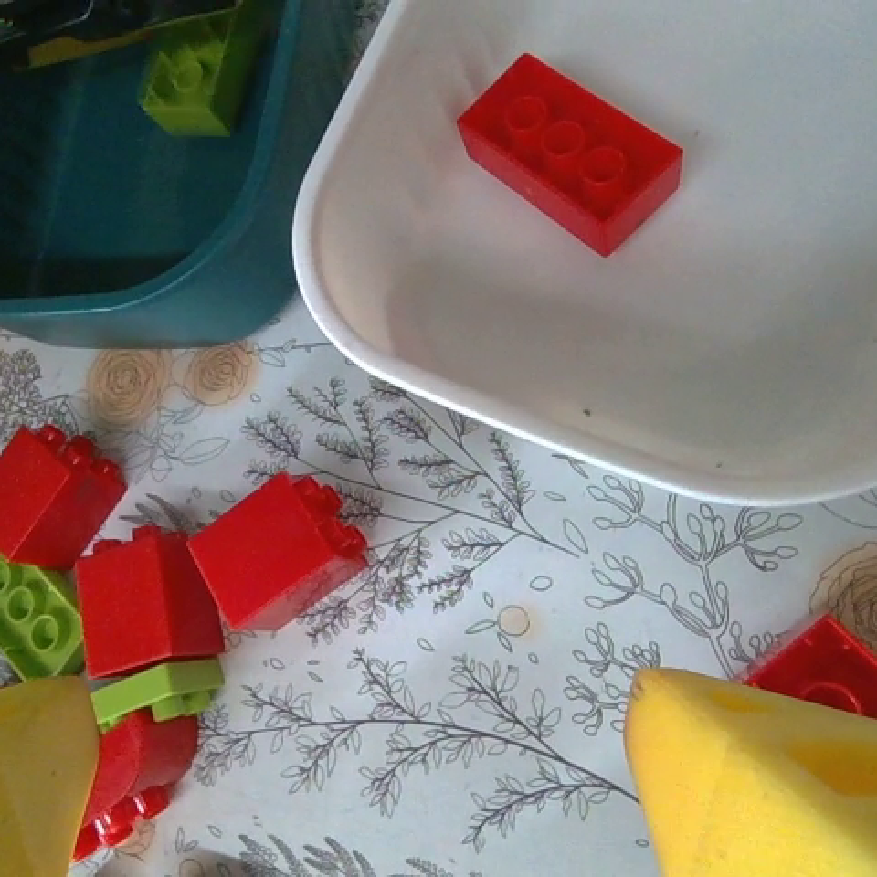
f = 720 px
Q: Looking down the gripper's axis, how far ahead of the tips is the small red brick located at (841, 667)?
a) 56 millimeters b) 35 millimeters
A: a)
Q: Which direction and how far sideways to align the fingertips with the small red brick located at (841, 667)?
a) left by 113 millimeters b) right by 113 millimeters
A: b)
